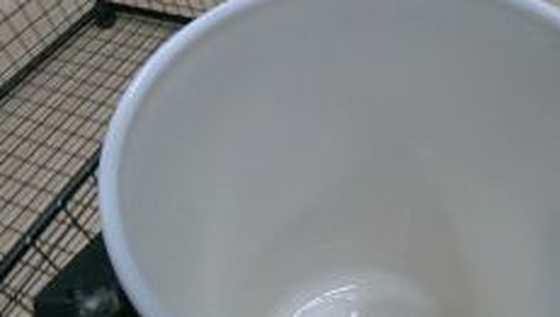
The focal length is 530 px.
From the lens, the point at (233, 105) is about 8.0 cm away.
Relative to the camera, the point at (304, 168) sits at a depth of 9.7 cm.
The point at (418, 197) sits 10.0 cm from the camera.
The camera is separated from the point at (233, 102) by 8.0 cm.
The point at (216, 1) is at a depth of 40.1 cm.
